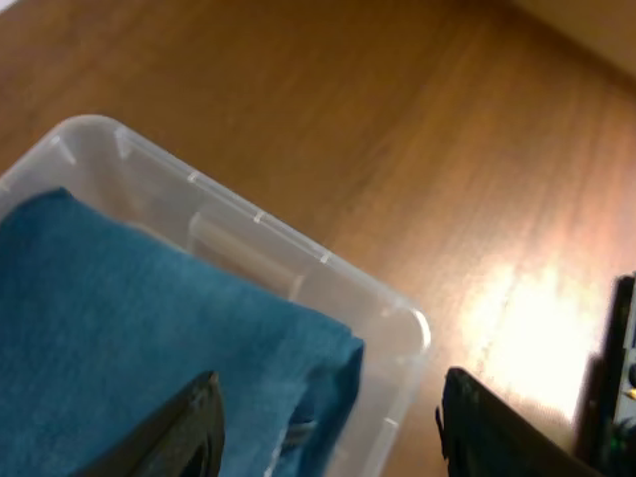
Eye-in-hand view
Is the straight-line separation between the dark blue cloth at (86,318) and the gripper's fingertips more than 0.41 metres?
A) Yes B) No
Answer:
B) No
Hey, are your fingertips off to the left of the container at (92,158)?
A) No B) Yes
Answer:
A) No
Assuming the container at (92,158) stays put, should the dark blue cloth at (86,318) be carried down or up in the picture to reach it?
A) down B) up
Answer:
B) up
